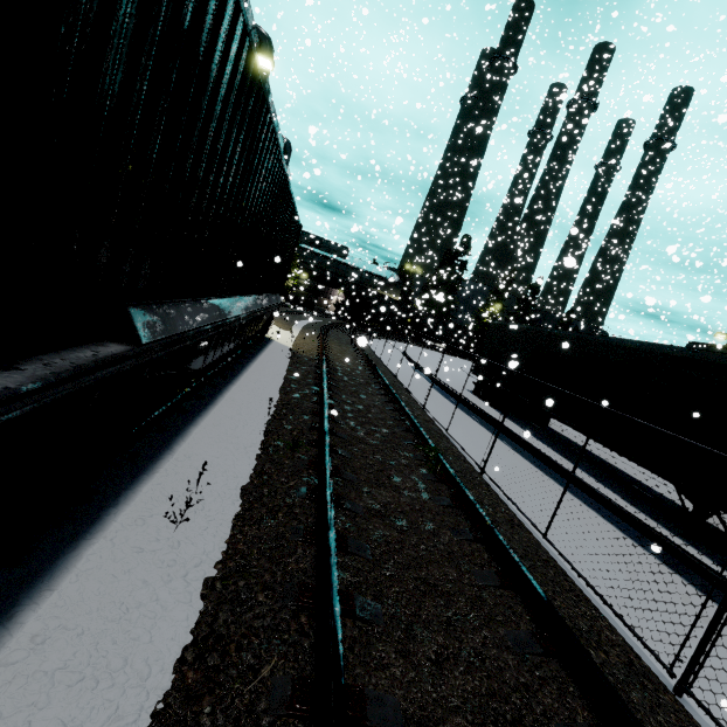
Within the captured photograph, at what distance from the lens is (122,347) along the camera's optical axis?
95.1 inches

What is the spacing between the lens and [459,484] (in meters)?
5.54

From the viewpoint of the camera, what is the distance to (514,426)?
523 inches

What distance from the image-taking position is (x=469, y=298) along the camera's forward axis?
6941cm

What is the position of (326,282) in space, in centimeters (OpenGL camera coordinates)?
(-566, 1246, -5770)

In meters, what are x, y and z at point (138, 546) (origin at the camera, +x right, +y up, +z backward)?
(-1.66, -1.35, -2.77)

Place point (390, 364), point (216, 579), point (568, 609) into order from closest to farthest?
point (216, 579) < point (568, 609) < point (390, 364)

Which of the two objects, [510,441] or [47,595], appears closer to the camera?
[47,595]

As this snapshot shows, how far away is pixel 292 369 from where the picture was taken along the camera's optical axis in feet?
33.9

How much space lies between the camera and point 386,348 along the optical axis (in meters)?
27.5

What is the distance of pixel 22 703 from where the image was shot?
1.71 meters

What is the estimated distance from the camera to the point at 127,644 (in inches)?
84.3

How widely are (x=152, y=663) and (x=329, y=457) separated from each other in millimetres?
2905

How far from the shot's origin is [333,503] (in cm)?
387

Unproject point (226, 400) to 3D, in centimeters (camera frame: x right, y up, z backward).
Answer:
(-225, -61, -614)

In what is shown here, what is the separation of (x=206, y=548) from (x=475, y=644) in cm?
228

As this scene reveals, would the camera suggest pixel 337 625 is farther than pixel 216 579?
No

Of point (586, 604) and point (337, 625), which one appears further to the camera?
point (586, 604)

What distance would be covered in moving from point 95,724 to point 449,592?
271 cm

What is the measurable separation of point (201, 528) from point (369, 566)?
5.02 feet

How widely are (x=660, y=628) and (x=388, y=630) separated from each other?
4563 millimetres

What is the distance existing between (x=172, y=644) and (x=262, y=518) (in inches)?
48.2

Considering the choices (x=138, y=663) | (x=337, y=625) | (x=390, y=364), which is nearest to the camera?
(x=138, y=663)
